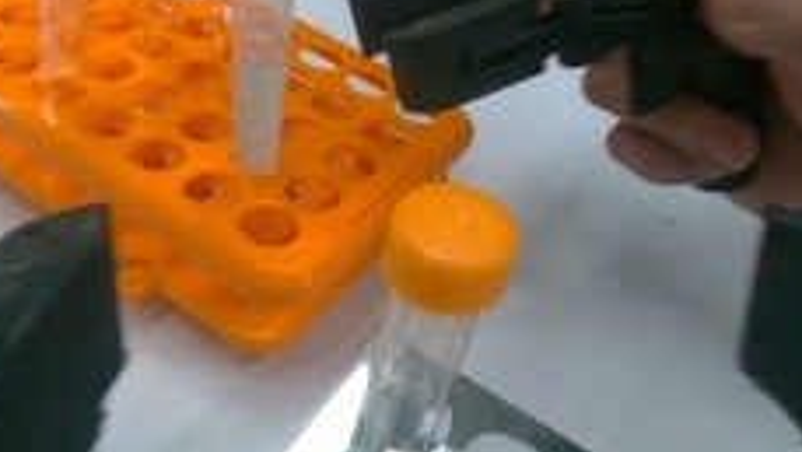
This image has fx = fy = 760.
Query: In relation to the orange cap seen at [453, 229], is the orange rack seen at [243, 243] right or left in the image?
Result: left
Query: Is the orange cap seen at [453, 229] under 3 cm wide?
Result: yes
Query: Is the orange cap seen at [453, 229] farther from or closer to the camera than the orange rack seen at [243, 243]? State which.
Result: closer
